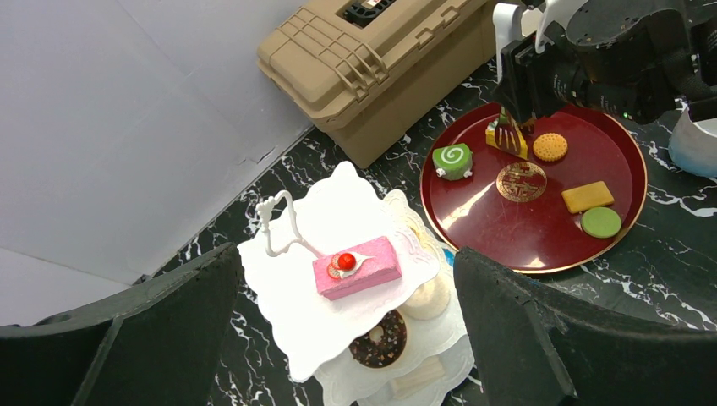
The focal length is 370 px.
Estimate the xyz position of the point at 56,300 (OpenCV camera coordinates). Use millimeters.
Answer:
(-563, 179, 687)

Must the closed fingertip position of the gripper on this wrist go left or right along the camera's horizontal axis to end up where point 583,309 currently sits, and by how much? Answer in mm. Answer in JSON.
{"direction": "right", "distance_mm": 55}

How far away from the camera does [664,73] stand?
294mm

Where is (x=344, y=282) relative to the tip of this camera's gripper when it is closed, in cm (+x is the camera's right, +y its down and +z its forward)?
(-0.3, 4.0, 13.2)

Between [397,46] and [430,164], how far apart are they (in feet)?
0.637

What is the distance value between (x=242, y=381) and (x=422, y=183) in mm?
433

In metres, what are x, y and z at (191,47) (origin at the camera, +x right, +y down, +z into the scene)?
(-0.266, -0.263, 0.601)

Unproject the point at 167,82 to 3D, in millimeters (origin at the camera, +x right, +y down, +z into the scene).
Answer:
(-309, -209, 610)

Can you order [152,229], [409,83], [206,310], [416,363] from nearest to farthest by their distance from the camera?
[206,310] → [416,363] → [409,83] → [152,229]

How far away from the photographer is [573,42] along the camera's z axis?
29.3 centimetres

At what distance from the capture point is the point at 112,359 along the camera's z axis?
6.9 cm

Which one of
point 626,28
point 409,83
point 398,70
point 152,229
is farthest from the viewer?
point 152,229

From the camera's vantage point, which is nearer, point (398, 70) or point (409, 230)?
point (409, 230)

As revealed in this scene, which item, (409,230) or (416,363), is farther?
(416,363)

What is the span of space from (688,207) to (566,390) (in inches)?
21.76

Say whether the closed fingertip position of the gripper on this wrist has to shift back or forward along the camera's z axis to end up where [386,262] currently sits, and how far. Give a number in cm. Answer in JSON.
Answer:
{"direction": "forward", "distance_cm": 13.0}

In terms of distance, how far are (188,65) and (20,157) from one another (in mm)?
286

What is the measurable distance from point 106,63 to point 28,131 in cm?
15.1

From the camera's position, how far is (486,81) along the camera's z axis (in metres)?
0.670

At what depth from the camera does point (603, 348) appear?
0.198ft

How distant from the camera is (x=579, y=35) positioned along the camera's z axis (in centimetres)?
29.3

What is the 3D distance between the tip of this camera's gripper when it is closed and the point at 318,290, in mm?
146

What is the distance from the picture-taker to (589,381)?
0.211 feet

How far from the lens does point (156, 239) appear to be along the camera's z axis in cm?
75.7

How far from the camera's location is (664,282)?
0.438 metres

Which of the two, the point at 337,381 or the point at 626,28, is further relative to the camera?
the point at 337,381

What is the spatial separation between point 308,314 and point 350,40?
398 millimetres
